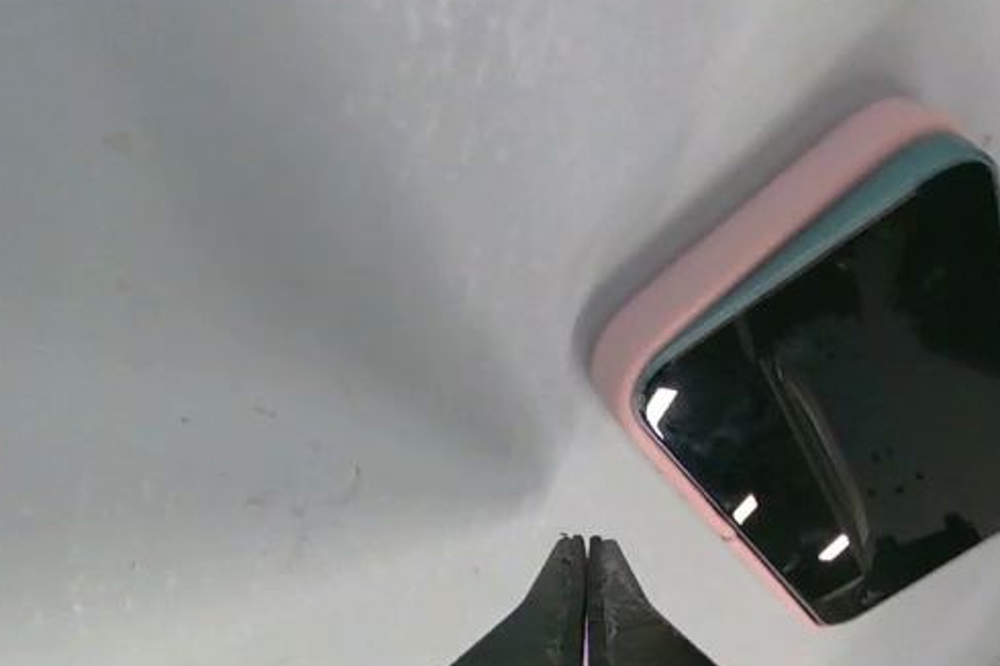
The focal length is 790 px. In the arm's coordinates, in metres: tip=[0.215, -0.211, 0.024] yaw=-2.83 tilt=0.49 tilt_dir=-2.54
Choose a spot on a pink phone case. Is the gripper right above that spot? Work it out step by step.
Pink phone case: pixel (864, 141)
Where the gripper would land: (556, 507)
Offset right in the image ≈ 0.053 m
Offset up in the image ≈ 0.066 m
Image right, in the arm's axes = (cos(yaw), sin(yaw)) = (cos(-2.83), sin(-2.83)) = (-0.952, -0.307)
Image up, in the arm's axes = (-sin(yaw), cos(yaw)) = (0.307, -0.952)
Move = offset right × image right + offset up × image up = 0.053 × (-0.952, -0.307) + 0.066 × (0.307, -0.952) = (-0.030, -0.079) m
Target = tip + move = (0.215, -0.211) + (-0.030, -0.079) = (0.185, -0.290) m
Length of the move = √((-0.030)² + (-0.079)²) = 0.085 m
Lined up (within 0.02 m)? 0.085 ≥ 0.02, so no
